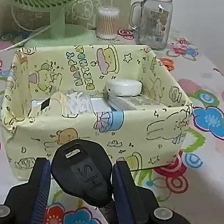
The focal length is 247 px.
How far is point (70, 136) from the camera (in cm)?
23.1
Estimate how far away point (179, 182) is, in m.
0.277
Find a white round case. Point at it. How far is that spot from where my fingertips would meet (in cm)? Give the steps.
Where the fingertips would meet: at (78, 167), depth ≈ 13.1 cm
White round case: at (125, 88), depth ≈ 33.3 cm
Ahead = object depth − fingertip depth = 33.3 − 13.1 = 20.2 cm
Right of the fingertips ≈ 6.3 cm
Down from the fingertips ≈ -5.5 cm
Distance = √(ahead² + right² + down²) = √(20.2² + 6.3² + (-5.5)²) = 21.9 cm
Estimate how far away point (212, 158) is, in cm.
30.6
